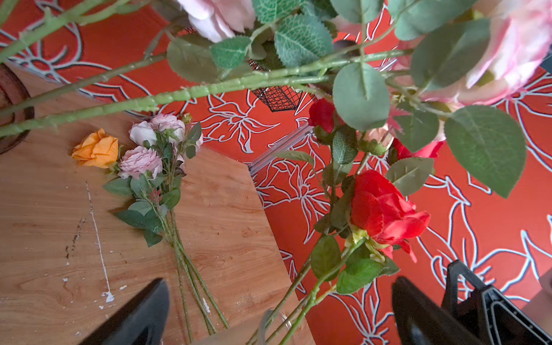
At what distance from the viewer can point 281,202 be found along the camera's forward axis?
92.6 cm

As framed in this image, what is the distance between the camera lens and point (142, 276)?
14.84 inches

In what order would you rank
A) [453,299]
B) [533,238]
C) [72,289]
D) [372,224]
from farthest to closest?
[533,238], [72,289], [453,299], [372,224]

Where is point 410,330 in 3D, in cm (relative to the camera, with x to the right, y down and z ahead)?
(4.9, 5.3, 8.5)

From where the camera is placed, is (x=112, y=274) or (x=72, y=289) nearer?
(x=72, y=289)

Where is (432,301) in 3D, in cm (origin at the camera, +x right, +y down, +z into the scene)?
(5.2, 4.0, 7.9)

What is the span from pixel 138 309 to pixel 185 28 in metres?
0.148

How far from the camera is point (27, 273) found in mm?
272

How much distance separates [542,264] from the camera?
0.559m

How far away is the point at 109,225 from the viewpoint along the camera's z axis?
0.372 metres

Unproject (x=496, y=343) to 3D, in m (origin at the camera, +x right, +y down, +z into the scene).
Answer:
(0.203, 0.147, 0.218)

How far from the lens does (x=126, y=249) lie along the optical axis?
14.87 inches

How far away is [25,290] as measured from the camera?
265 millimetres

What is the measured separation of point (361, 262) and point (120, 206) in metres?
0.396

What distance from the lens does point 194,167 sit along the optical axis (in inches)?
25.00

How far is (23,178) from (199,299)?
0.316 m

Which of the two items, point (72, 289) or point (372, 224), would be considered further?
point (72, 289)

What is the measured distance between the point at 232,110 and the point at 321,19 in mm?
599

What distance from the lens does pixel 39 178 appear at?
32.3 cm

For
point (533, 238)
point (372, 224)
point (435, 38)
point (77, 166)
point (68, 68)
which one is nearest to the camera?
point (435, 38)

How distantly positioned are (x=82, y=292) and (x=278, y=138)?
0.729 m

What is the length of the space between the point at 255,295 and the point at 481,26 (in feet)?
2.004

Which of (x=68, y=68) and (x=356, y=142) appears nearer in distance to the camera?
(x=356, y=142)
